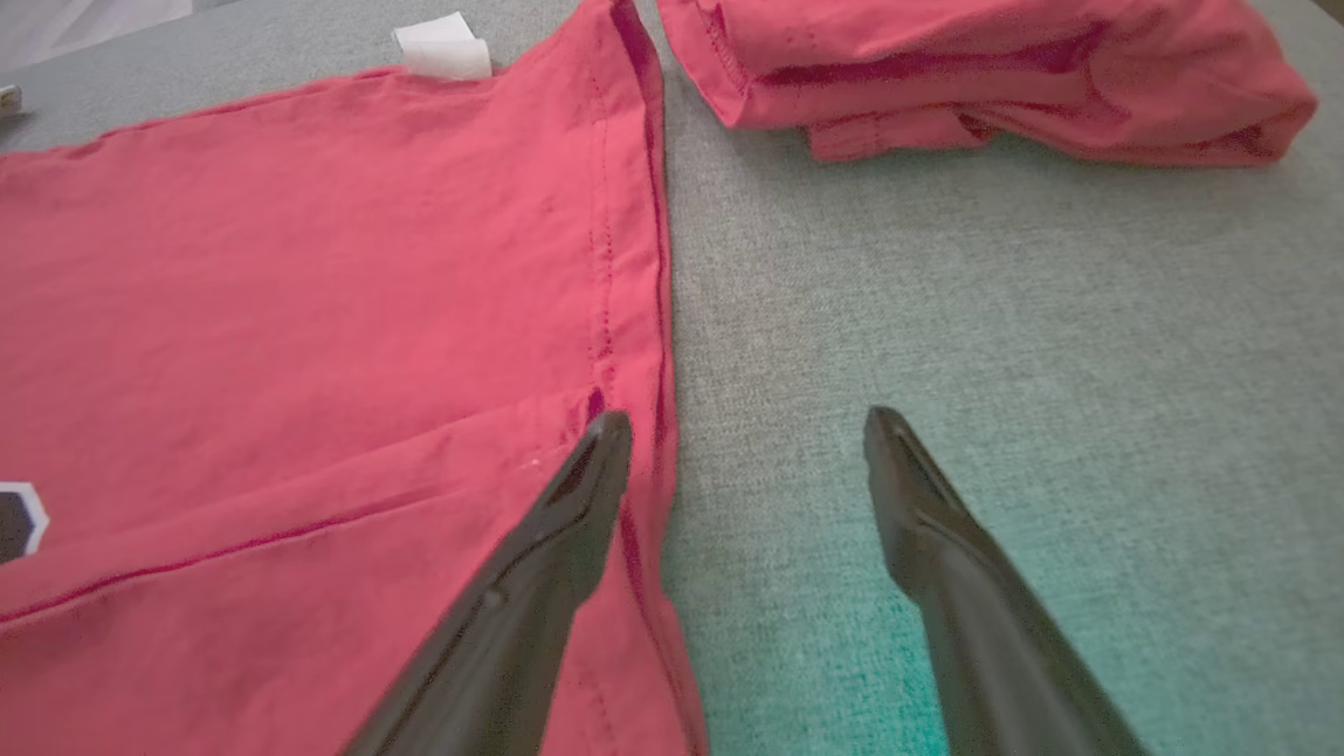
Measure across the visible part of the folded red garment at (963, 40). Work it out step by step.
True span ≈ 15.7 cm
Opposite edges: (668, 40), (1276, 40)
Span in pixels = 1276 - 668 = 608 px
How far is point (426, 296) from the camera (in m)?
0.145
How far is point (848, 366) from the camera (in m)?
0.130
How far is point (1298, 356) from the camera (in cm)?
12.8
